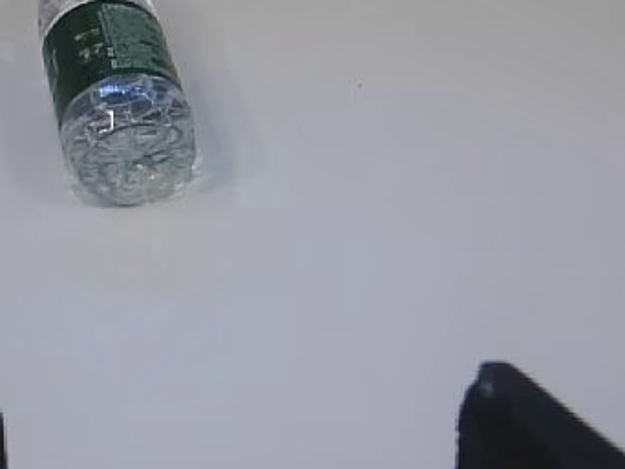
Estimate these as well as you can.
Could you estimate how far pixel (298, 8) is from the camera?
about 0.501 m
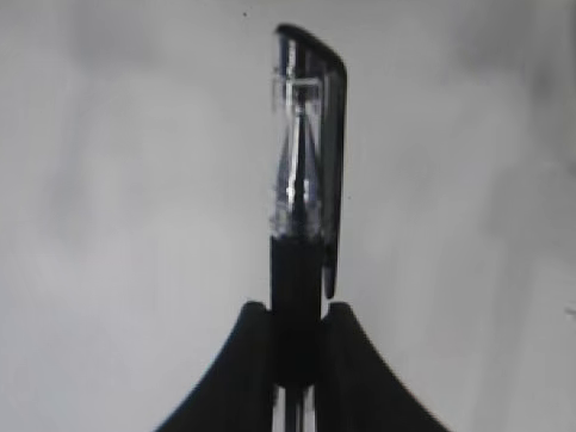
Could you estimate how far pixel (420, 67) is from the camera?
about 0.195 m
